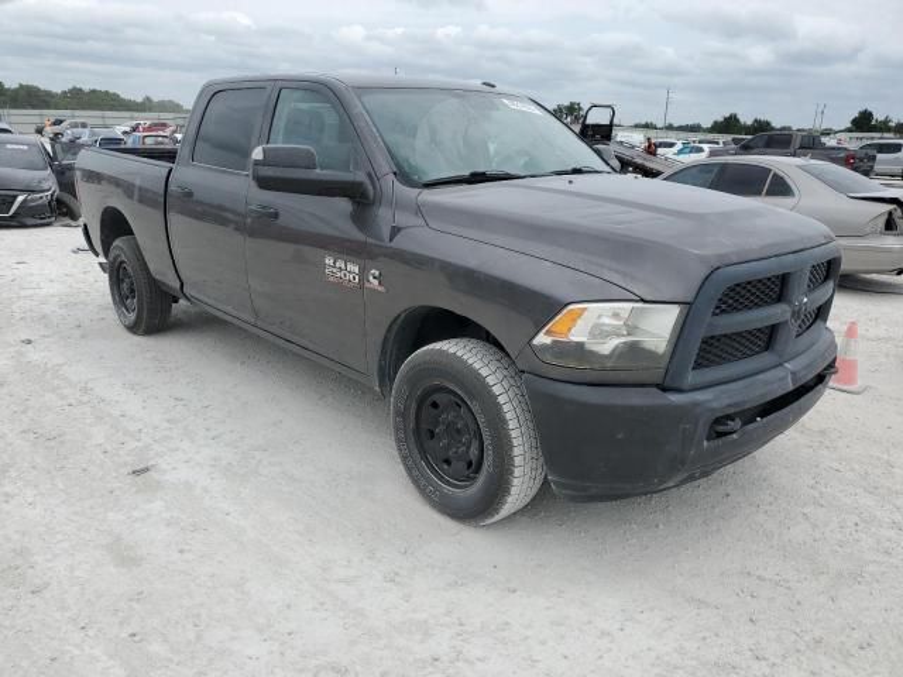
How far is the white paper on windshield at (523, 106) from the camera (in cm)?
442.2
